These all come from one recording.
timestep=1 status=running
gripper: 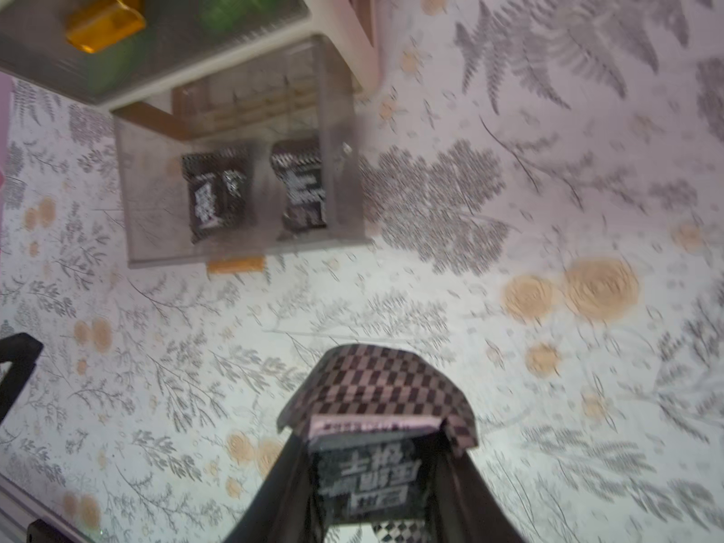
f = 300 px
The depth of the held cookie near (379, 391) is 7.9 cm.
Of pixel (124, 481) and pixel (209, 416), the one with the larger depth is pixel (124, 481).
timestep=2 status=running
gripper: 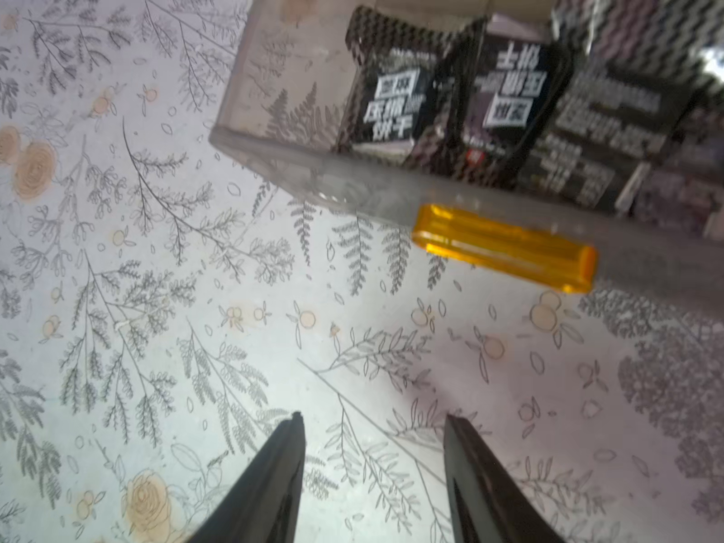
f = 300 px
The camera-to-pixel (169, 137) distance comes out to 19.4 cm.
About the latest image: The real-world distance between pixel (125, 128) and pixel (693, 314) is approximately 31.7 cm.
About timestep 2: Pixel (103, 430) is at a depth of 17.5 cm.
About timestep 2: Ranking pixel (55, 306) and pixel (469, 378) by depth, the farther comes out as pixel (55, 306).
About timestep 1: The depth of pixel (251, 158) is 28.7 cm.
